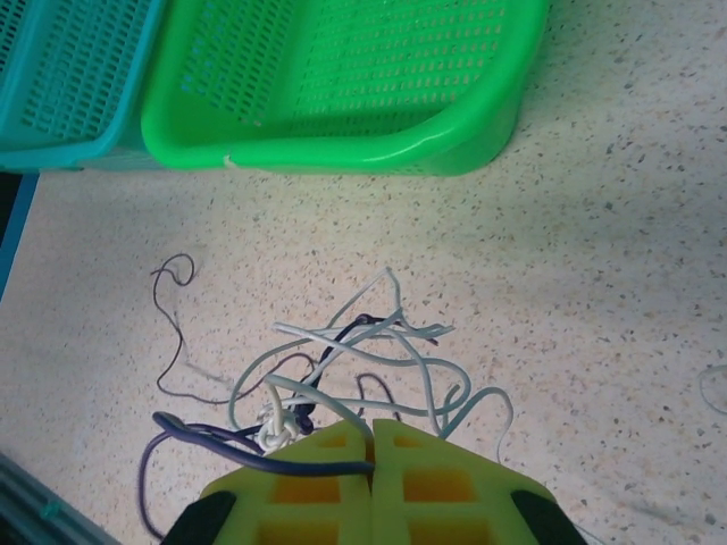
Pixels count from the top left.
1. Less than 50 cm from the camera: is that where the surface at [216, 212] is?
yes
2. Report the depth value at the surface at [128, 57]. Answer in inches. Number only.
19.9
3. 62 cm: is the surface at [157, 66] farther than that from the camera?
no
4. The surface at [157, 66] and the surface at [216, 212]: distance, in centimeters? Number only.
12.7
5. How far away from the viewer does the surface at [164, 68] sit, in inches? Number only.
11.8
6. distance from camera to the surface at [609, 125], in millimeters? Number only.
234
